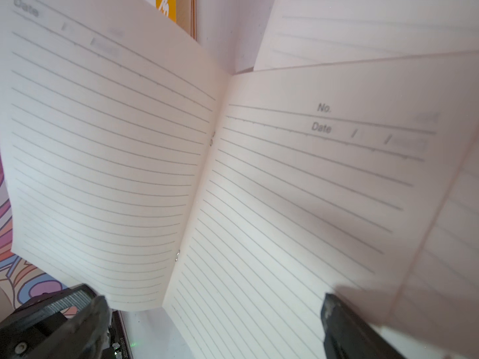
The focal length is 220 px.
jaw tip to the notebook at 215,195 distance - 8.5 cm
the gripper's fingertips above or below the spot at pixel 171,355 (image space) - above
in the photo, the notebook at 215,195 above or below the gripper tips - above
